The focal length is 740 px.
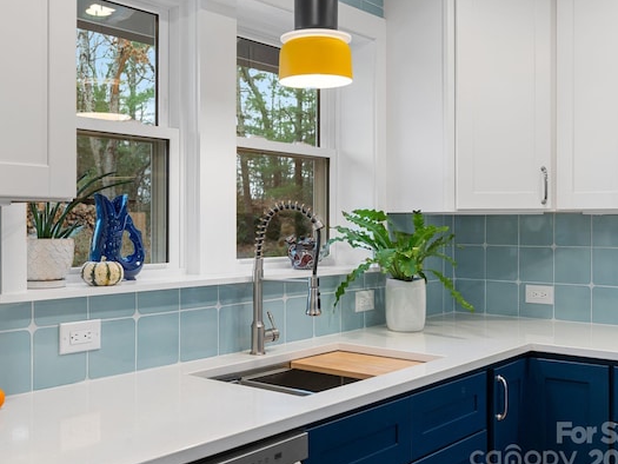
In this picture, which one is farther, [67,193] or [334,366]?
[334,366]

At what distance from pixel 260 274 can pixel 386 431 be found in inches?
27.9

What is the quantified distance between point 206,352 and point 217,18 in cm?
113

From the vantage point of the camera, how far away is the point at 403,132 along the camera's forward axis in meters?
3.21

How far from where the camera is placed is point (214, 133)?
253 centimetres

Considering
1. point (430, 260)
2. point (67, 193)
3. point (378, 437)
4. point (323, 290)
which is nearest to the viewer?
point (67, 193)

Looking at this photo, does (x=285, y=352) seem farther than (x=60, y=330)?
Yes

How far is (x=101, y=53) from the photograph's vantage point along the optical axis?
2374 mm

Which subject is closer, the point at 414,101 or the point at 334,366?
the point at 334,366

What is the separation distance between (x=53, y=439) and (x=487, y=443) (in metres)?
1.57

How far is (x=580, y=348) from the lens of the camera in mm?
2649

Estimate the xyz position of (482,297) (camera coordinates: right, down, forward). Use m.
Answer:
(0.85, 0.32, 3.62)

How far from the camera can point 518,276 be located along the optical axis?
3510 mm

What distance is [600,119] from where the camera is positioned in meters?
2.97

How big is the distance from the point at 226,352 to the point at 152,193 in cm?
59

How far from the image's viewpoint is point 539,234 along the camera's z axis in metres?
3.44

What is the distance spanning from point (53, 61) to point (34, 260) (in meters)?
0.59

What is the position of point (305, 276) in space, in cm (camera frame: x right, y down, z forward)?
(-1, 15, 253)

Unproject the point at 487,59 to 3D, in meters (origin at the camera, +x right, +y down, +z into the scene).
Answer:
(0.74, -0.71, 3.07)

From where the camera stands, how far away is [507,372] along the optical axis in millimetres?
2631

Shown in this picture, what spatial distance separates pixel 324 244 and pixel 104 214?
1.12 m

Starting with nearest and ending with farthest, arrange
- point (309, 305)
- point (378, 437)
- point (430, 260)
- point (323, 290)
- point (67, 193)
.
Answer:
point (67, 193) < point (378, 437) < point (309, 305) < point (323, 290) < point (430, 260)

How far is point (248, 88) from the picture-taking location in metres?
2.89
